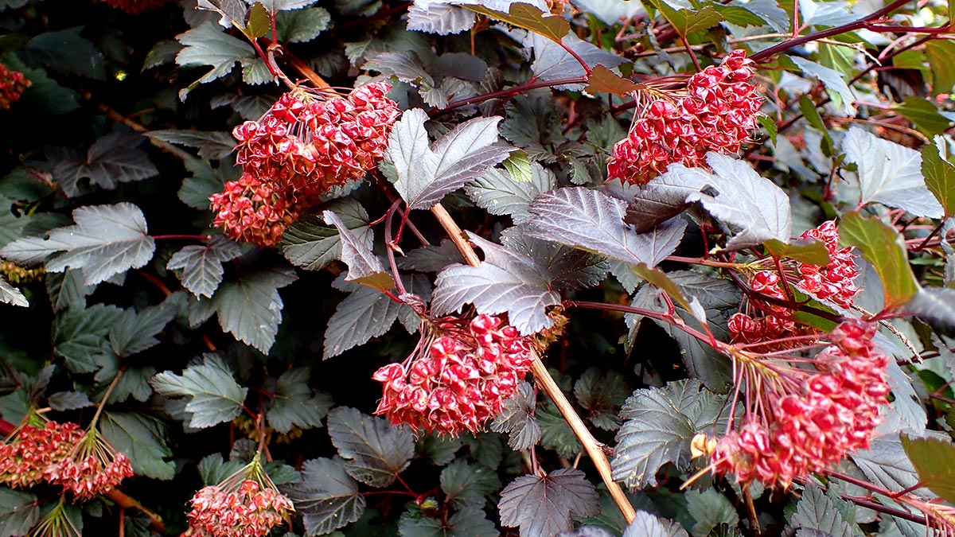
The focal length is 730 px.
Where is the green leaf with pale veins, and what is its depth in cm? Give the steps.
Location: (440, 157)
Edge pixels: (390, 177), (509, 147)
Size in the image = √((509 − 390)² + (177 − 147)²) = 123 px
Real size ≈ 5.5 cm
Distance from the camera = focal length × real size / size in the image = 730 × 5.5 / 123 = 32.6 cm
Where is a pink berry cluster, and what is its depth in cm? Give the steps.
Location: (301, 157)
Edge pixels: (213, 223), (388, 88)
Size in the image = √((388 − 213)² + (223 − 88)²) = 221 px
Real size ≈ 9.6 cm
Distance from the camera = focal length × real size / size in the image = 730 × 9.6 / 221 = 31.7 cm
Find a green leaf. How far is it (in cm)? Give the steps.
Location: (600, 226)
Edge pixels: (529, 207), (674, 248)
Size in the image = √((674 − 529)² + (248 − 207)²) = 151 px
Real size ≈ 6.0 cm
Distance from the camera = focal length × real size / size in the image = 730 × 6.0 / 151 = 29.0 cm
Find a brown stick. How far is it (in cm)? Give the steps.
Location: (551, 384)
Edge pixels: (436, 207), (634, 516)
Size in the image = √((634 − 436)² + (516 − 207)²) = 367 px
Real size ≈ 16.0 cm
Distance from the camera = focal length × real size / size in the image = 730 × 16.0 / 367 = 31.8 cm
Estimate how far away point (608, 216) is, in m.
0.297
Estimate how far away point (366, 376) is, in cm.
44.0
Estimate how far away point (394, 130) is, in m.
0.321
